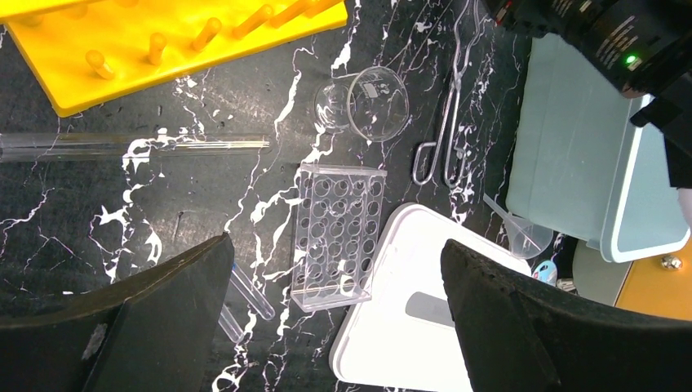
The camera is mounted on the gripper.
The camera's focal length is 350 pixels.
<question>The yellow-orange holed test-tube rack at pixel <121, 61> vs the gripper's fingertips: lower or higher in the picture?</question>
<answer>higher</answer>
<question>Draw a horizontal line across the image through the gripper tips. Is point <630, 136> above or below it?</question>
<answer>above</answer>
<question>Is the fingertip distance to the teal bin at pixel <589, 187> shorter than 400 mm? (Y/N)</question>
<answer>Y</answer>
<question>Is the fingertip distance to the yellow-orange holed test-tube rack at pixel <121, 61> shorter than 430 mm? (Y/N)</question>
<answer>Y</answer>
